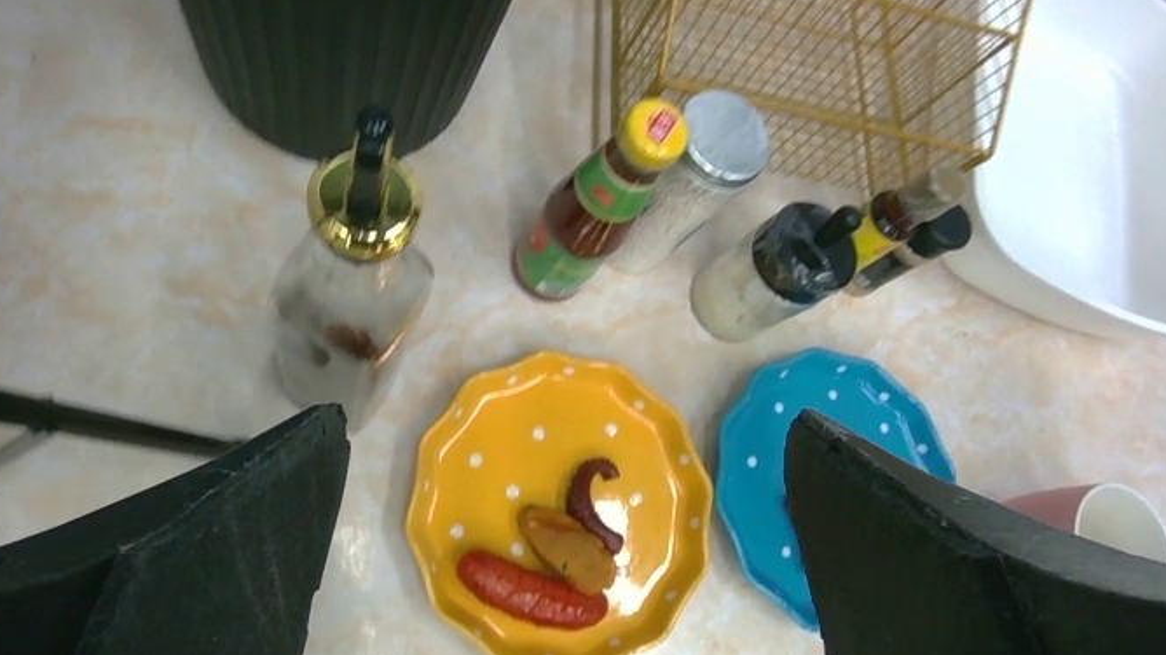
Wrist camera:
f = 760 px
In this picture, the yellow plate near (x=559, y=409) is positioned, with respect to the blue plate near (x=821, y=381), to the left.
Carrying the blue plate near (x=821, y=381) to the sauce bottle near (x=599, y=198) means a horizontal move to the left in the frame.
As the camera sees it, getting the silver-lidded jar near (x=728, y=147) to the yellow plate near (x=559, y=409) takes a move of 9 cm to the left, 15 cm down and 8 cm forward.
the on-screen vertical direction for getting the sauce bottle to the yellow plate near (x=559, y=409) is down
